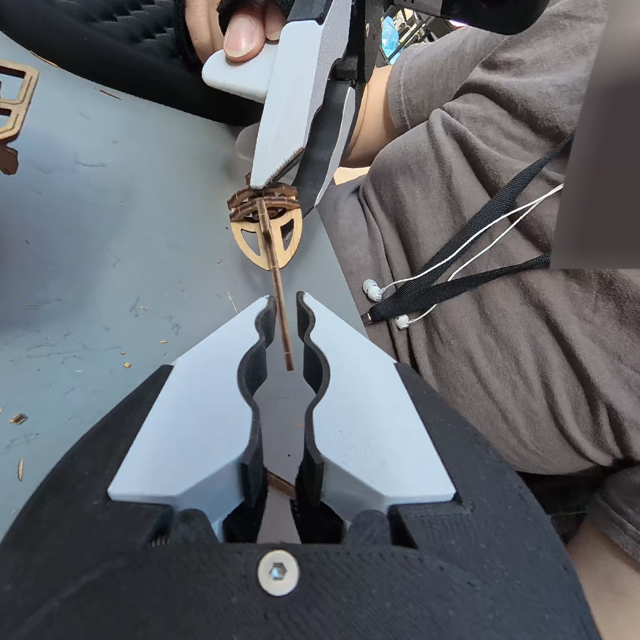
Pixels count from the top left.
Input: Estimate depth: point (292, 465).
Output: It's about 7.2 inches away.
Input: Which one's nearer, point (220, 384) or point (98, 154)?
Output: point (220, 384)
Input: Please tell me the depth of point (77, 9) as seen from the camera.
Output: The depth is 6.6 inches.
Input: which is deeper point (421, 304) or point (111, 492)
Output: Probably point (421, 304).
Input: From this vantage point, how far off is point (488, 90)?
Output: The camera is 11.5 inches from point (488, 90).
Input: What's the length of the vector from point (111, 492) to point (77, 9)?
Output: About 9.0 inches, straight-line.
